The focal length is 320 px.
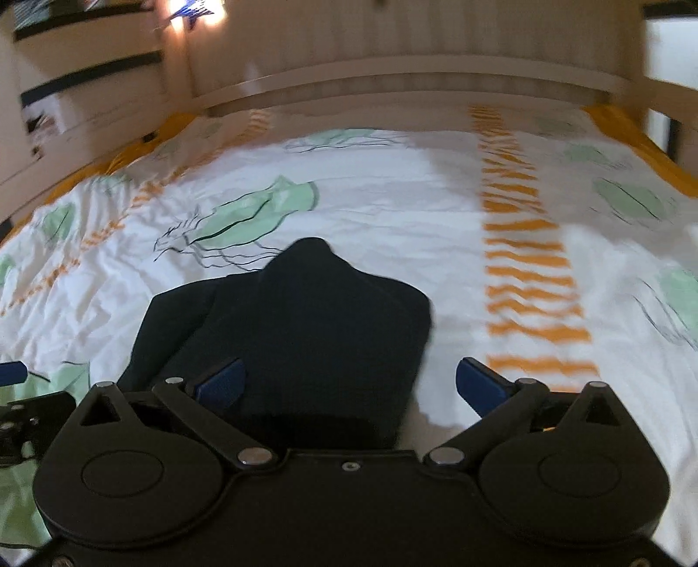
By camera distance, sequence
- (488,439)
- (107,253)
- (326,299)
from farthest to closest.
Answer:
(107,253), (326,299), (488,439)

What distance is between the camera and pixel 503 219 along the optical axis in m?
0.37

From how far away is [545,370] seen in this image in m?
0.20

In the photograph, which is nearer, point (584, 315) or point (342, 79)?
point (584, 315)

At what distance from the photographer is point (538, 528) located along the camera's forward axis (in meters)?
0.04

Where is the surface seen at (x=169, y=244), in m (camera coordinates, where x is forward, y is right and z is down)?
(0.451, -0.295, -0.073)

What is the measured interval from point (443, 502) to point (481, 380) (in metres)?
0.07

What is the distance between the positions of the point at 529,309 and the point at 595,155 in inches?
21.13

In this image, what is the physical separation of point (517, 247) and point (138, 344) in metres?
0.37

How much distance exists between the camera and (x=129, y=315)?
332 millimetres

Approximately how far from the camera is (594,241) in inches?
11.47

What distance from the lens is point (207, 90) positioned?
1.16 metres

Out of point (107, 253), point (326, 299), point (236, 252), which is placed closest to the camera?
point (326, 299)

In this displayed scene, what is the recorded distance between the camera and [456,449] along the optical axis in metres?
0.06

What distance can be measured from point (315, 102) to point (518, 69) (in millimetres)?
740

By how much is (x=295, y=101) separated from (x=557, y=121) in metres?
0.94

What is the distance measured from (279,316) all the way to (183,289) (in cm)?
10.1

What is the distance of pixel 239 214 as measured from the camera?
517mm

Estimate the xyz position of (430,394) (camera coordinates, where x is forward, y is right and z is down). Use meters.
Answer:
(0.206, 0.049, 0.069)

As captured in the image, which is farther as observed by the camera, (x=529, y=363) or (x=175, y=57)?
(x=175, y=57)

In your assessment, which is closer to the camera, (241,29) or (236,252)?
(236,252)

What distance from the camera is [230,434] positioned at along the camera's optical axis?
0.06 m

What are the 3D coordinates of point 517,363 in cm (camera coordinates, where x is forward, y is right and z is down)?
(21.0, 11.6, 5.2)
